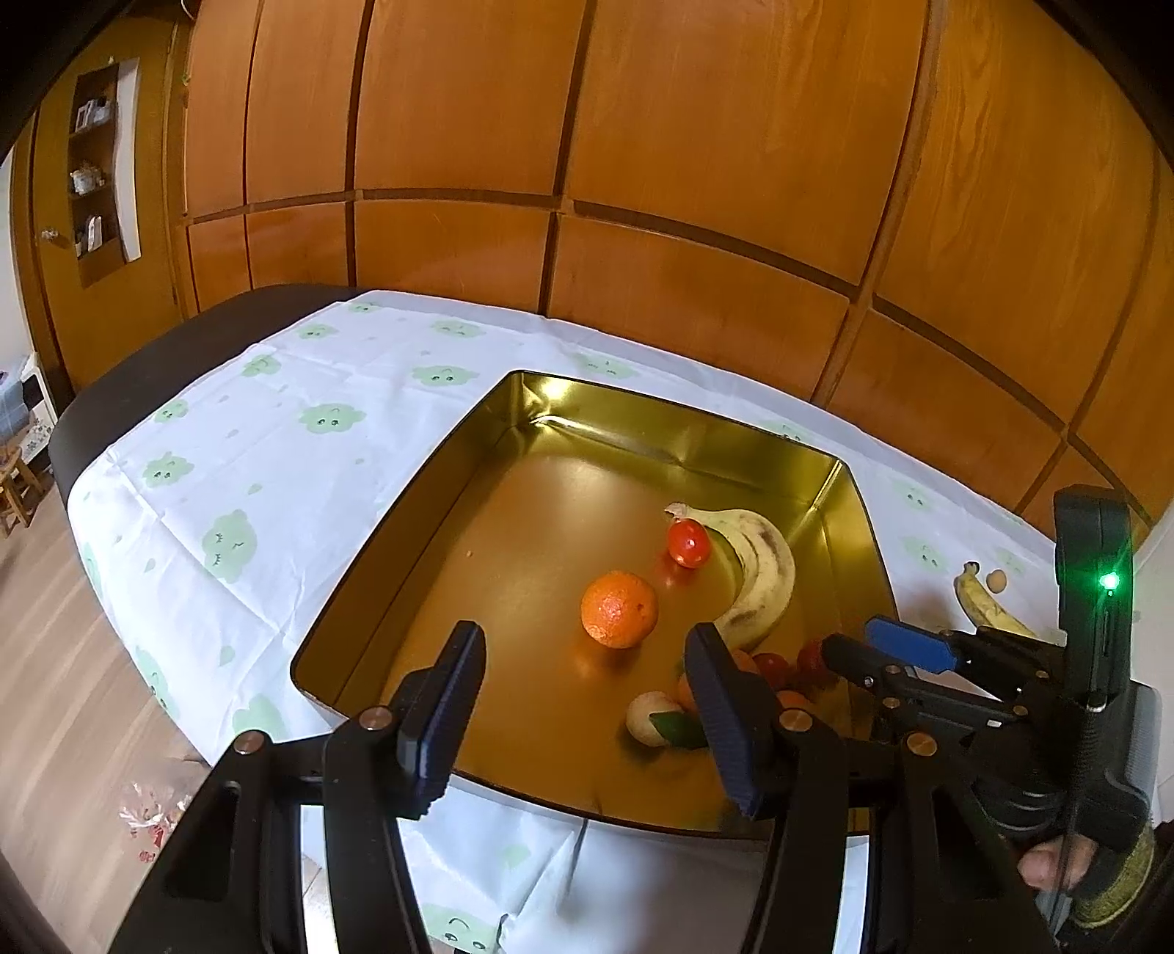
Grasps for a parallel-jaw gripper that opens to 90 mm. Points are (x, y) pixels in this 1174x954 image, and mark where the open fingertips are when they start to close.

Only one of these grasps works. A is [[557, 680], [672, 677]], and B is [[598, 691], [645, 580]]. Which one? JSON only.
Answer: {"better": "B", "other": "misses"}

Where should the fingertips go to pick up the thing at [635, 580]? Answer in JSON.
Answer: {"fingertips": [[560, 607], [668, 646]]}

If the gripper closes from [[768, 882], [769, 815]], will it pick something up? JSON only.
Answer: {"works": false, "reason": "slips"}

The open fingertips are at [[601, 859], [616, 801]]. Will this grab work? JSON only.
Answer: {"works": true}

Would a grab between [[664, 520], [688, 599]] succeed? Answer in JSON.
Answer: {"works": true}

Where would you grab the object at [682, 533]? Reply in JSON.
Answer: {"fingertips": [[649, 541], [718, 572]]}

